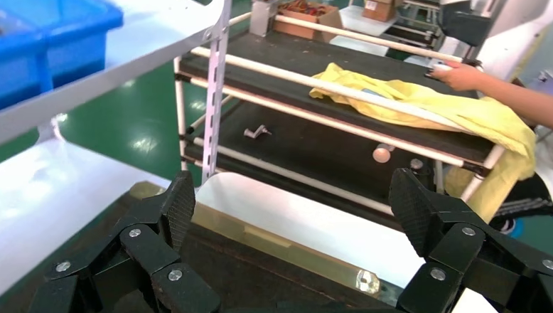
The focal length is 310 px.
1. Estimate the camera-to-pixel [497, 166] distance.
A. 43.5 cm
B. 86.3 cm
B
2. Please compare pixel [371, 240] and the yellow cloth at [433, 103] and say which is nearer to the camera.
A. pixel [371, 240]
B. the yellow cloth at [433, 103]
A
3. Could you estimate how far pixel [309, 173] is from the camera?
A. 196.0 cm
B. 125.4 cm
B
